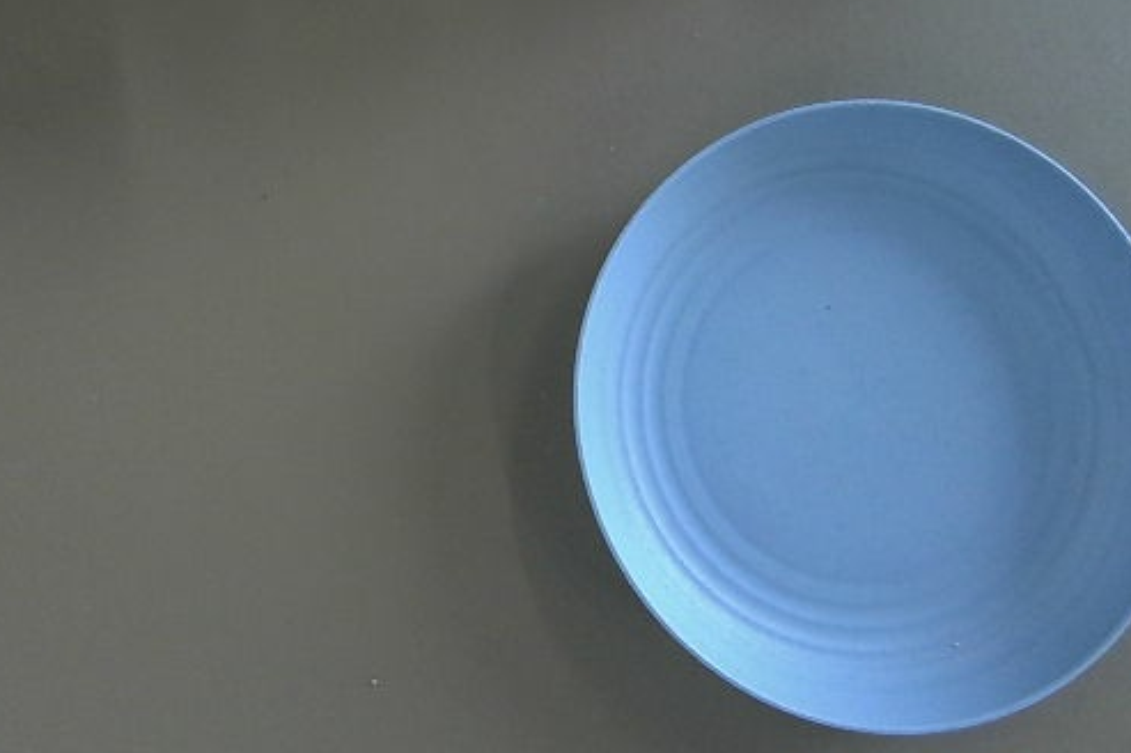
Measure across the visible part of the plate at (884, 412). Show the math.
Real size ≈ 22.7 cm
Edges: (876, 99), (876, 733)
Apparent size = 733 − 99 = 634 px
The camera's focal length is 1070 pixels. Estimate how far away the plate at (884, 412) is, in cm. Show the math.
Depth = focal length × real size ÷ apparent size = 1070 × 22.7 ÷ 634 = 38.3 cm
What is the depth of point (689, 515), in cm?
39.8
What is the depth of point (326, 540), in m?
0.401
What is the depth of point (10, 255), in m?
0.416
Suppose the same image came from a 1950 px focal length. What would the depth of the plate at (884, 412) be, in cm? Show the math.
Depth = focal length × real size ÷ apparent size = 1950 × 22.7 ÷ 634 = 69.8 cm
